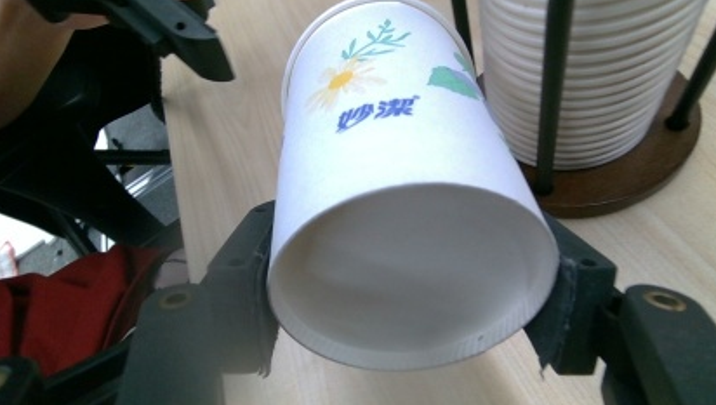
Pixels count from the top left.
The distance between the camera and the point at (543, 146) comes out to 0.143 meters.
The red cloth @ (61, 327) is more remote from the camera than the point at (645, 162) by 0.106 meters.
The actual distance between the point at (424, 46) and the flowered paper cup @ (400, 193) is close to 0.043 meters.
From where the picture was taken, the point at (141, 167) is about 1.391 meters away.
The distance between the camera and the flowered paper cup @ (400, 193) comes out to 0.050 meters.
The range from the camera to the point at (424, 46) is 0.078 meters.
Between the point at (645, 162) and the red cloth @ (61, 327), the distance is 0.371 meters.
